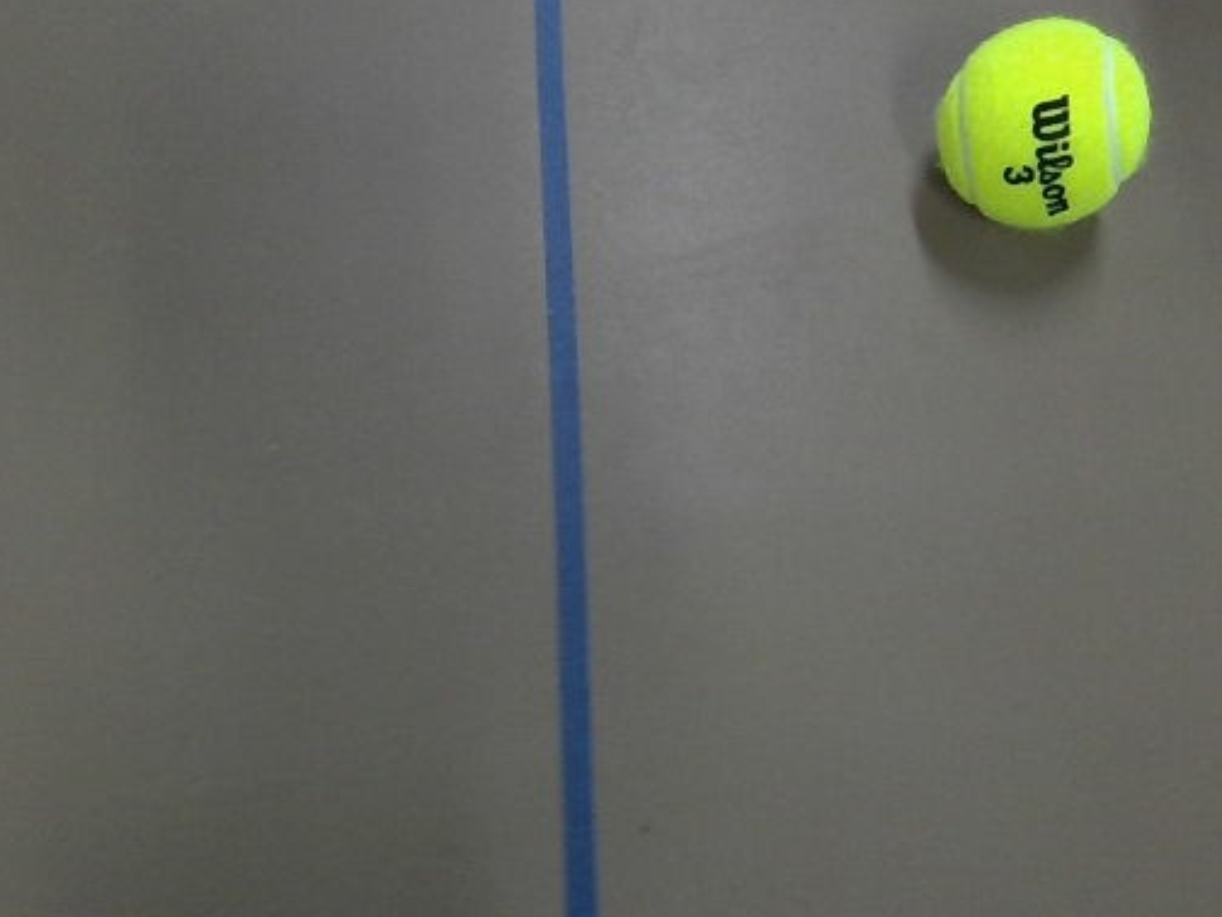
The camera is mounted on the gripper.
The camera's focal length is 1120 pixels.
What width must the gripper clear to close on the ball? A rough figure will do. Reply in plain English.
Roughly 6cm.
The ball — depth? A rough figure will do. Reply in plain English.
The camera is 35cm from the ball.
